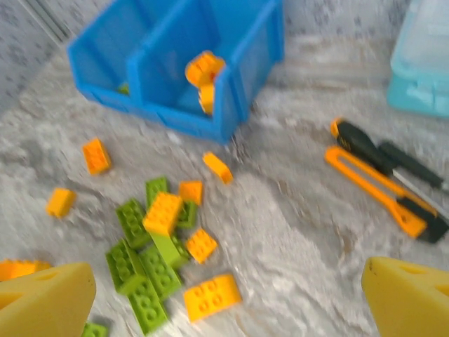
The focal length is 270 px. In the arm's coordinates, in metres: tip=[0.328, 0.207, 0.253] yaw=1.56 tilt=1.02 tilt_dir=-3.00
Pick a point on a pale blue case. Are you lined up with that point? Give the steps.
Pale blue case: at (428, 63)
Going straight down, the gripper lands at: (283, 316)
Error right in the image ~ 0.193 m
Error up in the image ~ 0.234 m
Image right, in the arm's axes = (cos(yaw), sin(yaw)) = (cos(1.56), sin(1.56)) = (0.011, 1.000)
Image up, in the arm's axes = (-sin(yaw), cos(yaw)) = (-1.000, 0.011)
Move = error right * image right + error up * image up = 0.193 * (0.011, 1.000) + 0.234 * (-1.000, 0.011) = (-0.232, 0.196) m
Target = tip + move = (0.328, 0.207) + (-0.232, 0.196) = (0.096, 0.403) m
Distance to move = sqrt((-0.232)**2 + 0.196**2) = 0.304 m
Lined up (within 0.02 m)? 0.304 >= 0.02, so no
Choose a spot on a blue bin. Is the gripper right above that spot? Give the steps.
Blue bin: at (231, 104)
Going straight down, the gripper lands at: (283, 316)
Error right in the image ~ -0.034 m
Error up in the image ~ 0.249 m
Image right, in the arm's axes = (cos(yaw), sin(yaw)) = (cos(1.56), sin(1.56)) = (0.011, 1.000)
Image up, in the arm's axes = (-sin(yaw), cos(yaw)) = (-1.000, 0.011)
Move = error right * image right + error up * image up = -0.034 * (0.011, 1.000) + 0.249 * (-1.000, 0.011) = (-0.249, -0.031) m
Target = tip + move = (0.328, 0.207) + (-0.249, -0.031) = (0.079, 0.176) m
Distance to move = sqrt((-0.249)**2 + (-0.031)**2) = 0.251 m
Lined up (within 0.02 m)? 0.251 >= 0.02, so no
